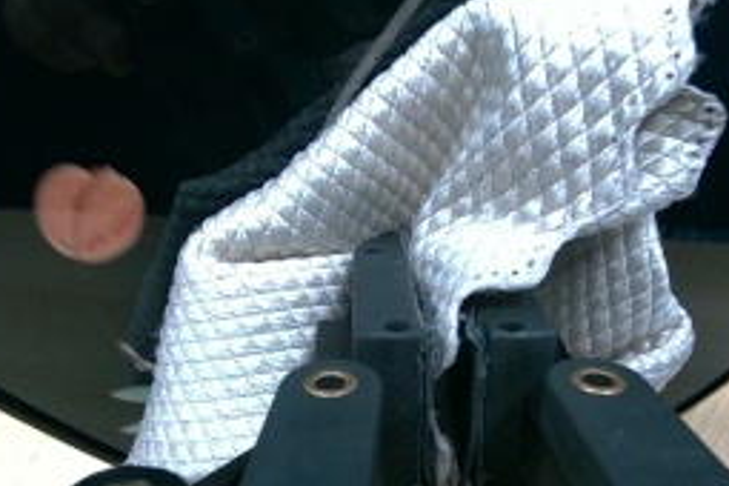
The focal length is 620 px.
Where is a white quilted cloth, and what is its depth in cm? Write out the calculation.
Pixel: (493, 178)
Edge pixels: (177, 264), (704, 158)
Size in the image = sqrt((704 - 177)^2 + (264 - 158)^2) = 538 px
Actual size ≈ 8.3 cm
Distance from the camera = focal length * actual size / size in the image = 620 * 8.3 / 538 = 9.6 cm
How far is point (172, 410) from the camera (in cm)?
10.4
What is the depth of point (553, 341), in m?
0.081
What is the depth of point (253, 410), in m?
0.103
